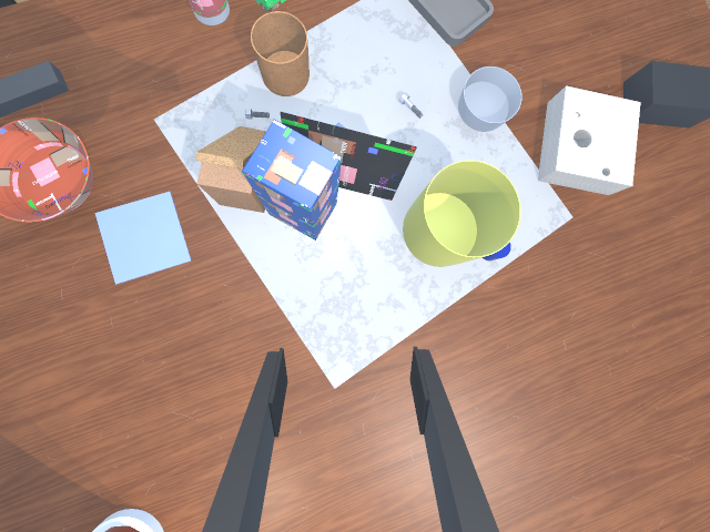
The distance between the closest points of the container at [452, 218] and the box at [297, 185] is 96 mm.
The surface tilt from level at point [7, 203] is 65 deg.
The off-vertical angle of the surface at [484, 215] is 1 deg.
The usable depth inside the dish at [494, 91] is 29 mm.
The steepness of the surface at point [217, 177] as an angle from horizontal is 0 deg.
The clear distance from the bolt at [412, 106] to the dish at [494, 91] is 55 mm.
